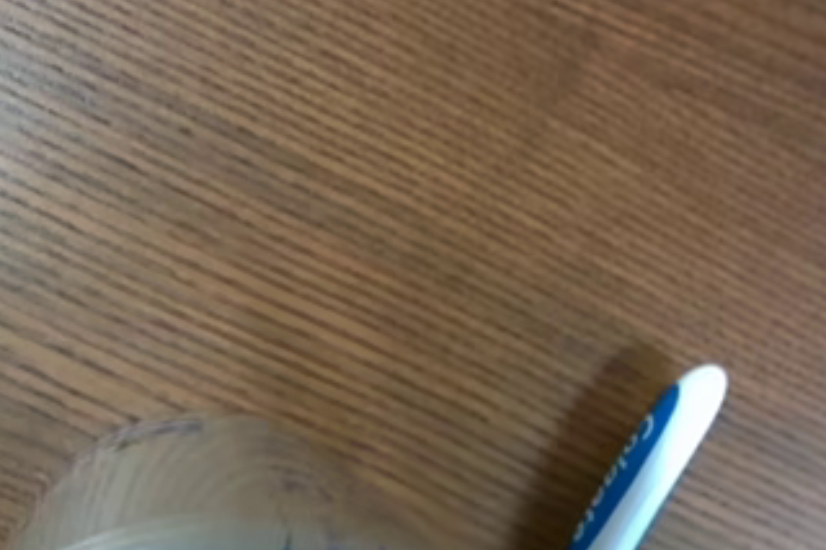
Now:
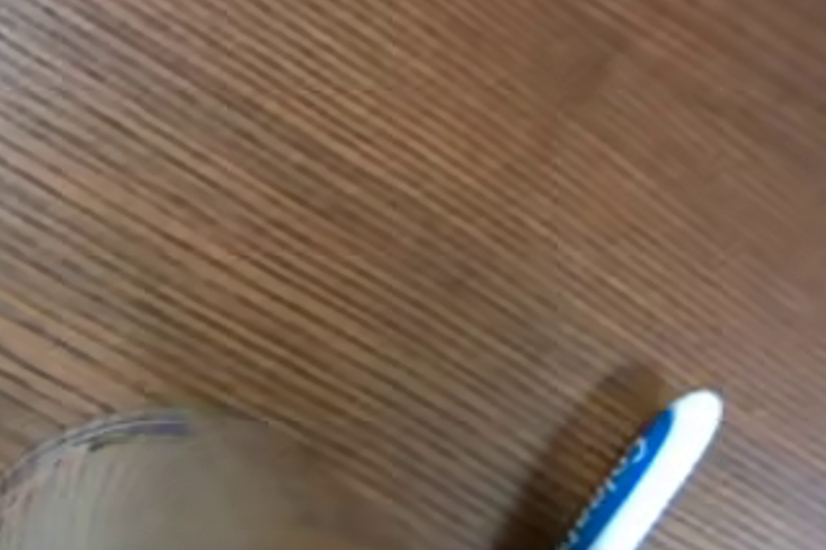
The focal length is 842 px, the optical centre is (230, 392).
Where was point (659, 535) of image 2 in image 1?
[682, 510]
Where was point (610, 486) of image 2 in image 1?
[622, 463]
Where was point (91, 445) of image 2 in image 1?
[112, 448]
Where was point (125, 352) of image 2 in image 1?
[146, 367]
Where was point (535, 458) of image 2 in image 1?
[549, 442]
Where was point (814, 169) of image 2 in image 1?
[804, 140]
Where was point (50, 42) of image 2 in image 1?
[60, 95]
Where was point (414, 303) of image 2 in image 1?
[414, 302]
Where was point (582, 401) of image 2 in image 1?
[590, 384]
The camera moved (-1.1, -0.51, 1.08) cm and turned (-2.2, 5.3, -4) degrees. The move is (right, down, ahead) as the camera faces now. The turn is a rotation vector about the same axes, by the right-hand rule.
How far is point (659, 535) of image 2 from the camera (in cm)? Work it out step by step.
Same point in image 1: (682, 510)
Lens distortion: small
Corrected for the turn = (682, 510) rotated by (2.2, -5.3, 4) degrees = (577, 500)
Disparity in x = 577 - 659 = -82 px
Pixels from centre = 577 - 230 = 347 px
Depth = (focal length * move right - pixels from centre * move ahead) / disparity = (842 * (-1.1) - 347 * 1.08) / (-82) = (-926.2 - 374.76) / (-82) = -1300.96 / (-82) = 15.9 cm
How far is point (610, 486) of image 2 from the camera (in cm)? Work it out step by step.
Same point in image 1: (622, 463)
Lens distortion: small
Corrected for the turn = (622, 463) rotated by (2.2, -5.3, 4) degrees = (525, 452)
Disparity in x = 525 - 610 = -85 px
Pixels from centre = 525 - 230 = 295 px
Depth = (focal length * move right - pixels from centre * move ahead) / disparity = (842 * (-1.1) - 295 * 1.08) / (-85) = (-926.2 - 318.6) / (-85) = -1244.8 / (-85) = 14.6 cm
